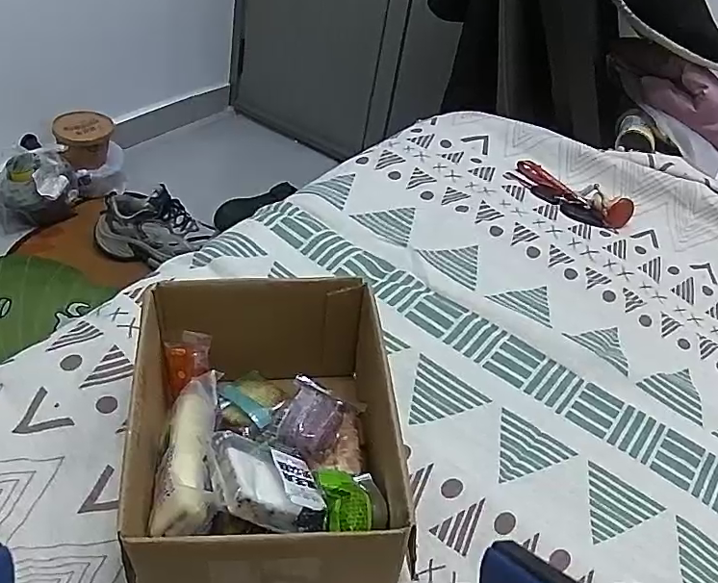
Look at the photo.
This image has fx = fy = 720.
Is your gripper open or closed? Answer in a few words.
It's open

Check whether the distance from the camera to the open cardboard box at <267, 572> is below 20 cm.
No

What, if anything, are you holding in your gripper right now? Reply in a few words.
Nothing

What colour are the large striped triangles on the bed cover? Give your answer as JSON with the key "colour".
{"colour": "green"}

